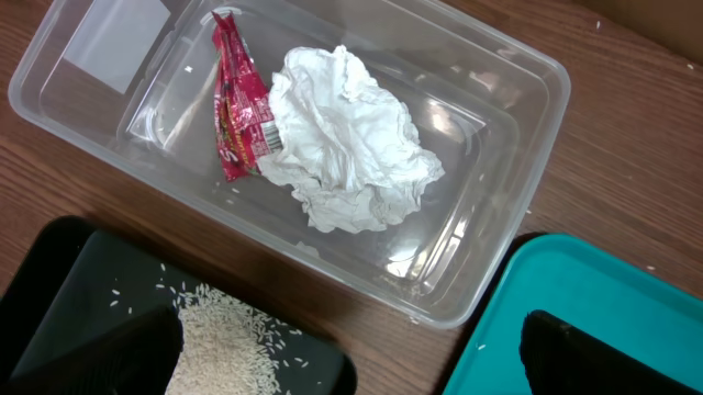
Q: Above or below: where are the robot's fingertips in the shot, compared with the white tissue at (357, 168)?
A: below
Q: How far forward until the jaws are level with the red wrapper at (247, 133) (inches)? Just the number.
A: 8.6
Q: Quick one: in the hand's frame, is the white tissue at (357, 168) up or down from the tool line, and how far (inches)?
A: 1.3 down
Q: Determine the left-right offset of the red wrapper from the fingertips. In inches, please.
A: 3.4 left
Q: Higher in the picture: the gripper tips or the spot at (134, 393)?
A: the gripper tips
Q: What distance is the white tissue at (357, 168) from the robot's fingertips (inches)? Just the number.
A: 7.9
